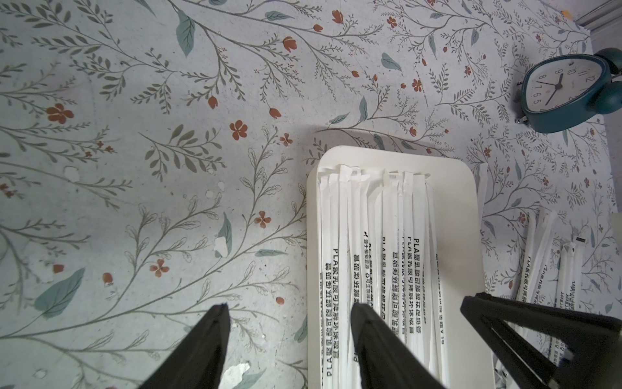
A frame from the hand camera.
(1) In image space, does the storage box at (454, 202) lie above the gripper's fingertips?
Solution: Yes
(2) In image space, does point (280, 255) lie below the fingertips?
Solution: No
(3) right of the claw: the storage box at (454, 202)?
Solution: Yes
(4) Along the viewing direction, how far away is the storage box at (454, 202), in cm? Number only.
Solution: 24.2
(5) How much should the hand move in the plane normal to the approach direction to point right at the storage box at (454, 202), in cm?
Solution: right 17.4 and down 3.1
